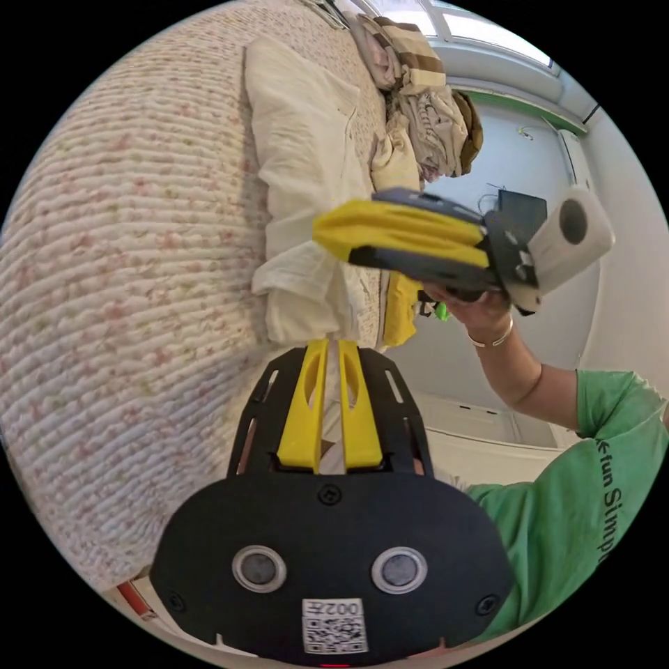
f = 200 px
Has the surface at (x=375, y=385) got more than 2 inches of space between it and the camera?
yes
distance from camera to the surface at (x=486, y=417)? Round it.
about 2.20 metres
